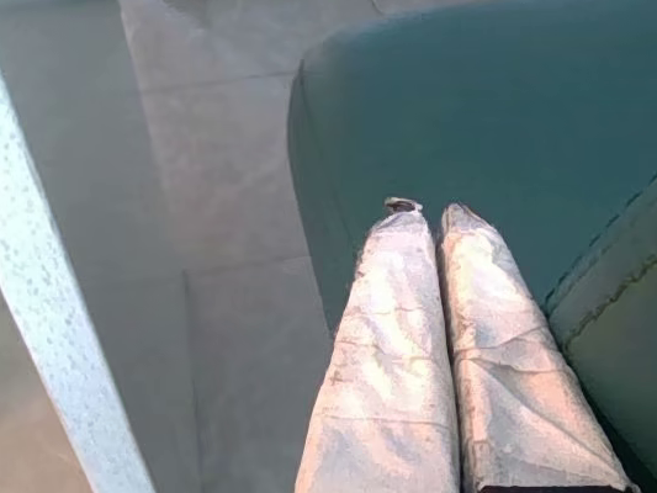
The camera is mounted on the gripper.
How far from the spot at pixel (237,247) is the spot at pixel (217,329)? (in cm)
19.2

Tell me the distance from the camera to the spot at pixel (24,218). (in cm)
45.7

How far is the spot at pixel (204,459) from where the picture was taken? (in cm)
99.1

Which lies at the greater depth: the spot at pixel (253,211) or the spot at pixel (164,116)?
spot at pixel (164,116)

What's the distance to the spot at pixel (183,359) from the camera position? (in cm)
101.2

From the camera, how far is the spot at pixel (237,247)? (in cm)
132.2

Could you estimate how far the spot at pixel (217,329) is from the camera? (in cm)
117.3

